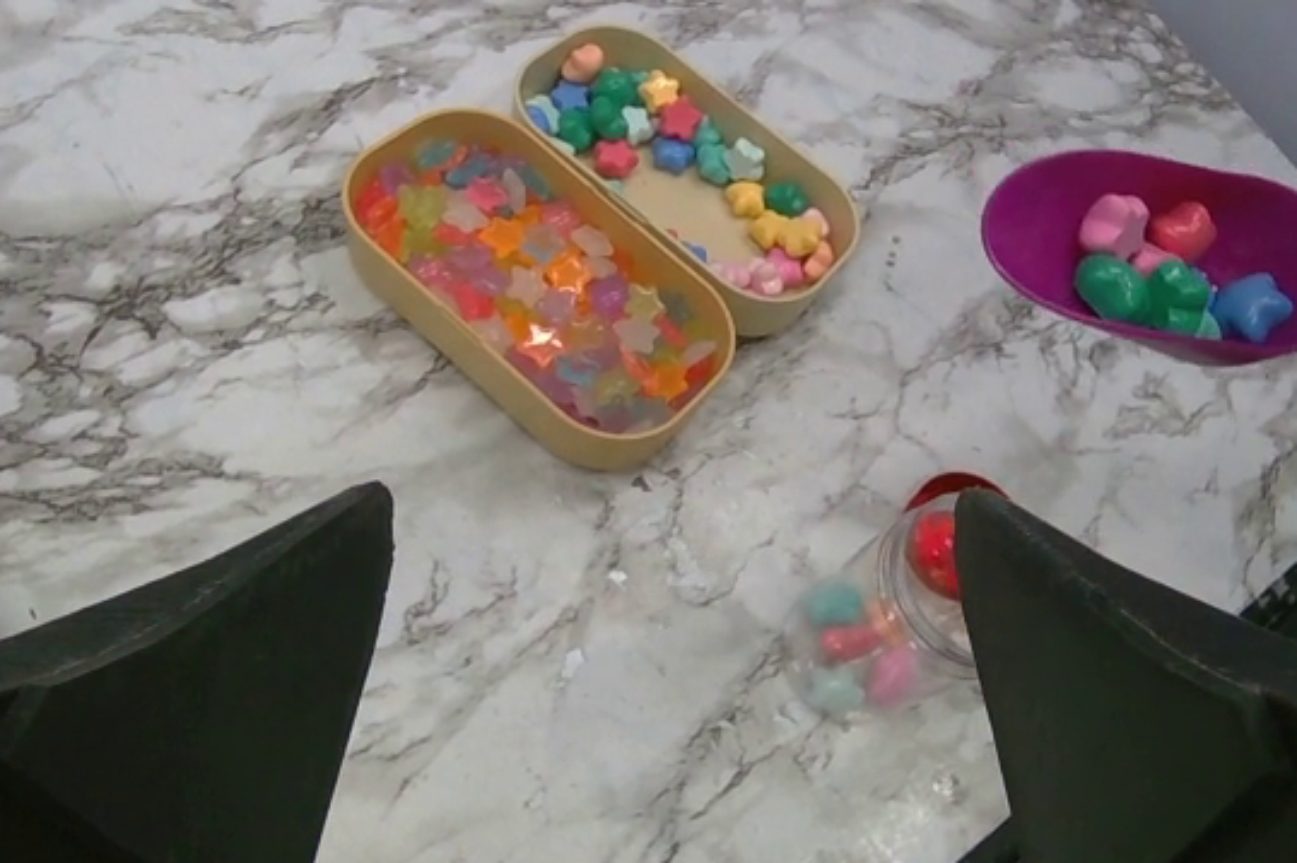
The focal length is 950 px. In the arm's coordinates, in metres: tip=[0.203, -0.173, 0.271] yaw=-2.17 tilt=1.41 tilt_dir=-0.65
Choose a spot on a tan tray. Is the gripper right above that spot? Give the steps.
Tan tray: at (565, 437)
Spot straight below the gripper: (512, 763)
Gap right in the image ≈ 0.006 m
Gap up in the image ≈ 0.129 m
Image right, in the arm's axes = (cos(yaw), sin(yaw)) = (cos(-2.17), sin(-2.17)) = (-0.564, -0.826)
Image up, in the arm's axes = (-sin(yaw), cos(yaw)) = (0.826, -0.564)
Move = gap right * image right + gap up * image up = 0.006 * (-0.564, -0.826) + 0.129 * (0.826, -0.564) = (0.103, -0.078) m
Goal = tip + move = (0.203, -0.173) + (0.103, -0.078) = (0.306, -0.251) m
Distance to move = sqrt(0.103^2 + (-0.078)^2) = 0.129 m
Lined up (within 0.02 m)? 0.129 >= 0.02, so no
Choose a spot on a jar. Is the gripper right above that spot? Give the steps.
Jar: at (876, 637)
Spot straight below the gripper: (512, 763)
Gap right in the image ≈ 0.132 m
Gap up in the image ≈ 0.044 m
Image right, in the arm's axes = (cos(yaw), sin(yaw)) = (cos(-2.17), sin(-2.17)) = (-0.564, -0.826)
Image up, in the arm's axes = (-sin(yaw), cos(yaw)) = (0.826, -0.564)
Move = gap right * image right + gap up * image up = 0.132 * (-0.564, -0.826) + 0.044 * (0.826, -0.564) = (-0.038, -0.134) m
Goal = tip + move = (0.203, -0.173) + (-0.038, -0.134) = (0.165, -0.307) m
Distance to move = sqrt((-0.038)^2 + (-0.134)^2) = 0.139 m
Lined up (within 0.02 m)? 0.139 >= 0.02, so no
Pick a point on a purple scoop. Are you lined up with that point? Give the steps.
Purple scoop: at (1276, 232)
Spot straight below the gripper: (512, 763)
Gap right in the image ≈ 0.203 m
Gap up in the image ≈ 0.132 m
Image right, in the arm's axes = (cos(yaw), sin(yaw)) = (cos(-2.17), sin(-2.17)) = (-0.564, -0.826)
Image up, in the arm's axes = (-sin(yaw), cos(yaw)) = (0.826, -0.564)
Move = gap right * image right + gap up * image up = 0.203 * (-0.564, -0.826) + 0.132 * (0.826, -0.564) = (-0.005, -0.242) m
Goal = tip + move = (0.203, -0.173) + (-0.005, -0.242) = (0.198, -0.415) m
Distance to move = sqrt((-0.005)^2 + (-0.242)^2) = 0.242 m
Lined up (within 0.02 m)? 0.242 >= 0.02, so no
